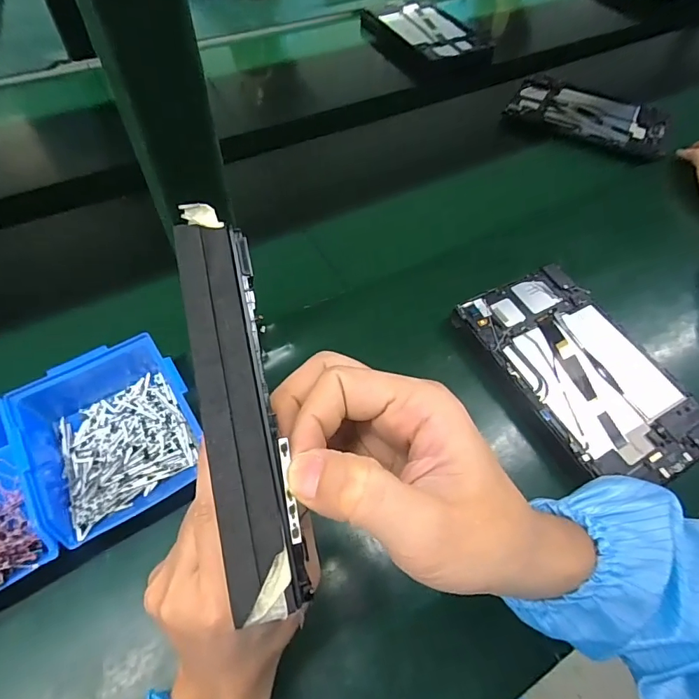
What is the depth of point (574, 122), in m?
0.734
